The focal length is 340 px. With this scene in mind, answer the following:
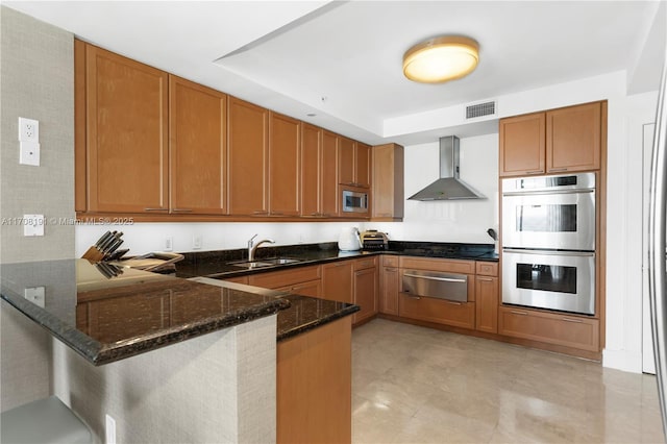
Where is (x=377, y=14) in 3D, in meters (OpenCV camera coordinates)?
(0.27, -1.25, 2.07)

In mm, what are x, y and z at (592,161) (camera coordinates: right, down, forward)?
(2230, -525, 2961)

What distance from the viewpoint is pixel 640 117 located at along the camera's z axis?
2775 millimetres

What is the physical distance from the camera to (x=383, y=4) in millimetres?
1979

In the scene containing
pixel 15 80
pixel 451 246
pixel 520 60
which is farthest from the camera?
pixel 451 246

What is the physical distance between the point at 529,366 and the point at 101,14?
381 centimetres

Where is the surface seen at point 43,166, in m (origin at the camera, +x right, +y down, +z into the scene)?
(-1.52, -0.29, 1.80)

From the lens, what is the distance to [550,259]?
313 cm

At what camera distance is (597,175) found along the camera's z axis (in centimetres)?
295

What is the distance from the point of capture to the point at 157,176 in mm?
2346

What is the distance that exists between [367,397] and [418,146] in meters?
3.26

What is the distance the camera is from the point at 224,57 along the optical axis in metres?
2.33

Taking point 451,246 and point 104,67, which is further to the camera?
point 451,246

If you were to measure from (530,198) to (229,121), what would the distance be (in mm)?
2801

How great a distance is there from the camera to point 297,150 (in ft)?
11.4

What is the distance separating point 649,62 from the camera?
229 centimetres

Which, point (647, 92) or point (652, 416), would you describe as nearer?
point (652, 416)

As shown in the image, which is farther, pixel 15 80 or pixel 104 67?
pixel 104 67

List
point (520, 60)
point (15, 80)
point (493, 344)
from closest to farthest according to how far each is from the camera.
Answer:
point (15, 80) → point (520, 60) → point (493, 344)

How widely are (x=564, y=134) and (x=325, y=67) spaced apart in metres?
2.21

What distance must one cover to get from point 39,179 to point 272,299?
1.73 m

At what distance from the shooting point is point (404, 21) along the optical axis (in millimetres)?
2141

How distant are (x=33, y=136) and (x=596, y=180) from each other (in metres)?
3.98
